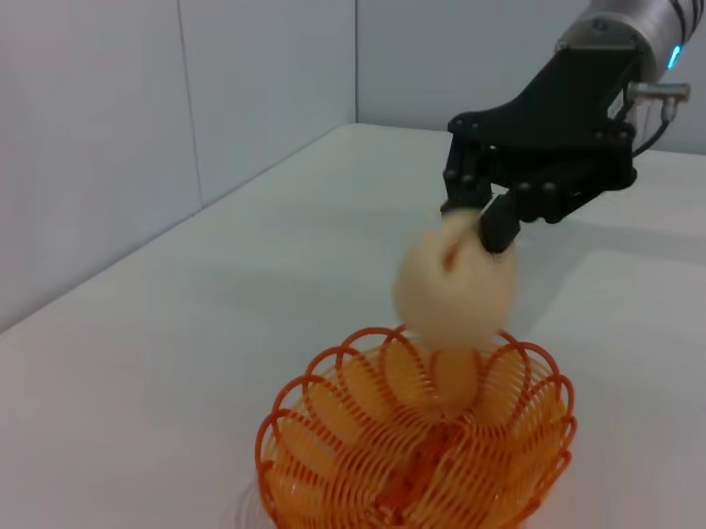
**Identify whichever of the yellow basket located at (x=418, y=443) and the spot at (x=188, y=354) lies farther from the camera. Answer in a sentence.**
From the camera's viewpoint, the farther of the yellow basket located at (x=418, y=443) and the spot at (x=188, y=354) is the spot at (x=188, y=354).

**Give me the range from the camera to the spot at (x=530, y=446). Answer in a sentence.**
The camera depth at the spot at (x=530, y=446) is 34.3 centimetres.

**I'd like the distance from the camera to the table located at (x=200, y=331). Answer in a sentence.**
From the viewpoint of this photo, the table located at (x=200, y=331) is 48.0 centimetres away.

**I need to know: is the spot at (x=99, y=54) nearer the camera than the spot at (x=617, y=197) is?**
Yes

**distance the spot at (x=62, y=107) and the table located at (x=200, y=331)
Answer in a sentence.**
The actual distance between the spot at (x=62, y=107) and the table located at (x=200, y=331) is close to 19.2 centimetres.

**Estimate the camera's range to the spot at (x=46, y=181). Answer in a sentence.**
The camera depth at the spot at (x=46, y=181) is 49.4 centimetres.

